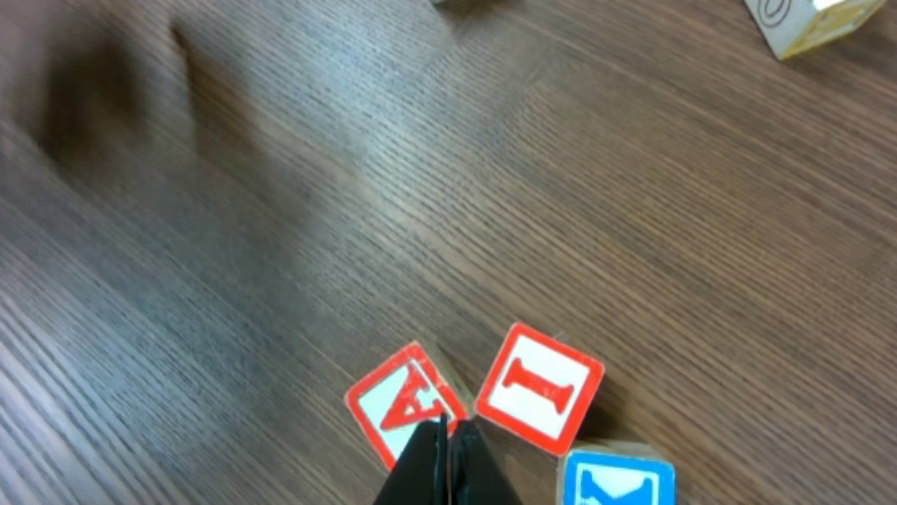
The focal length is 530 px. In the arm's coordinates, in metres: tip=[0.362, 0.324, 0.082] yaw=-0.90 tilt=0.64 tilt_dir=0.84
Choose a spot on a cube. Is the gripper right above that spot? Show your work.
Cube: at (400, 400)
Going straight down, the gripper lands at: (479, 408)
Error right in the image ≈ -0.023 m
Error up in the image ≈ 0.003 m
Image right, in the arm's axes = (cos(yaw), sin(yaw)) = (cos(-0.90), sin(-0.90)) = (0.622, -0.783)
Image up, in the arm's axes = (-sin(yaw), cos(yaw)) = (0.783, 0.622)
Move = error right × image right + error up × image up = -0.023 × (0.622, -0.783) + 0.003 × (0.783, 0.622) = (-0.012, 0.020) m
New position = tip + move = (0.362, 0.324) + (-0.012, 0.020) = (0.350, 0.344) m
Length of the move = √((-0.012)² + 0.020²) = 0.023 m
Lined up (within 0.02 m)? 0.023 ≥ 0.02, so no
